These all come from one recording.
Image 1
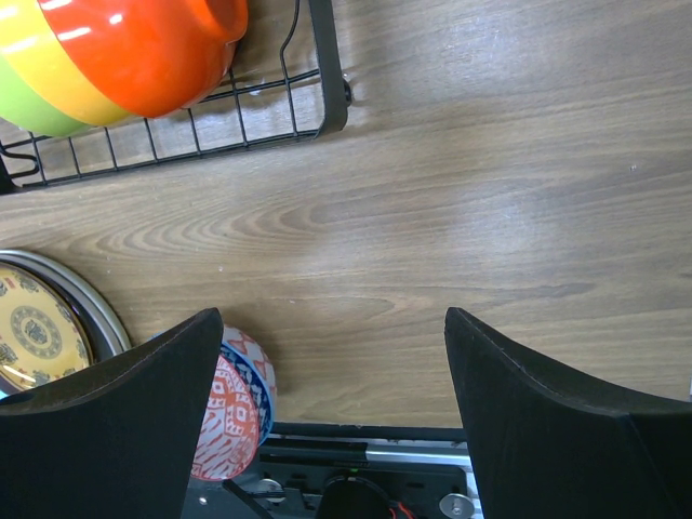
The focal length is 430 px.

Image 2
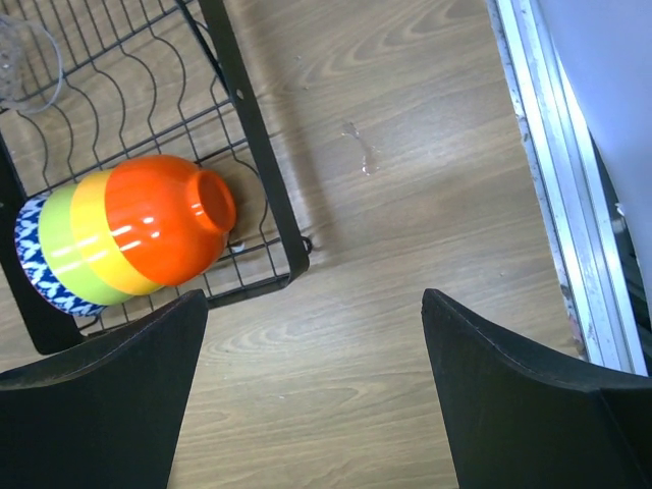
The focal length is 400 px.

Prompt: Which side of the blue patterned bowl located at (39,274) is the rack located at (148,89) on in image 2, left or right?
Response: right

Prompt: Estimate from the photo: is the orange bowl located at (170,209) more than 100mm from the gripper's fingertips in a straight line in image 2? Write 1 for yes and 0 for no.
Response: 1

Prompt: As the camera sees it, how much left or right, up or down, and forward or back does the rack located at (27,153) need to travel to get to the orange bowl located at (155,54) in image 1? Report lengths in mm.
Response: right: 180mm, up: 6mm and back: 158mm

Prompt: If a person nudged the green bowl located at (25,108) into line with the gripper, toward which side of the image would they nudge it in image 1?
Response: right

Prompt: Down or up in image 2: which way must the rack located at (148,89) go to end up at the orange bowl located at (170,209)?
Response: down

